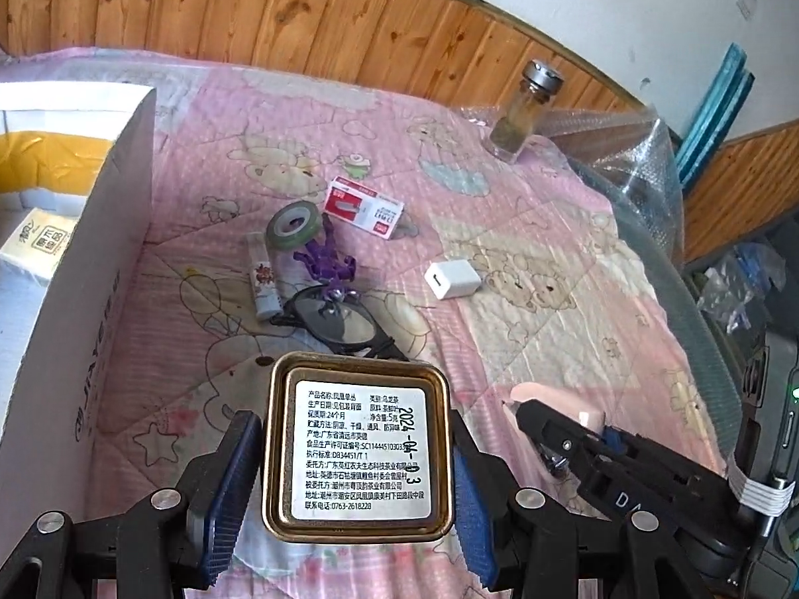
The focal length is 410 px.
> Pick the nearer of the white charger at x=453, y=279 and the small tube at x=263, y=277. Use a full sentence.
In the depth comparison of the white charger at x=453, y=279 and the small tube at x=263, y=277, the closer one is the small tube.
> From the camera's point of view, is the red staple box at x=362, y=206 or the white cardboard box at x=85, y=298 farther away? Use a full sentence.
From the camera's viewpoint, the farther of the white cardboard box at x=85, y=298 and the red staple box at x=362, y=206 is the red staple box.
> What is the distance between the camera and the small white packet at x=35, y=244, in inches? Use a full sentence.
The small white packet at x=35, y=244 has a depth from the camera of 8.9 inches.
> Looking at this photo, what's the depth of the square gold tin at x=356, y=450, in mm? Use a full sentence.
Seen from the camera, the square gold tin at x=356, y=450 lies at a depth of 92 millimetres.
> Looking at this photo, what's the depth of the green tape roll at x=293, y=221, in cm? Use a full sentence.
The z-distance from the camera to the green tape roll at x=293, y=221 is 34.7 centimetres.
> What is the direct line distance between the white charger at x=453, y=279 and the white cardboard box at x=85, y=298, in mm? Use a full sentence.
The straight-line distance between the white charger at x=453, y=279 and the white cardboard box at x=85, y=298 is 286 millimetres.
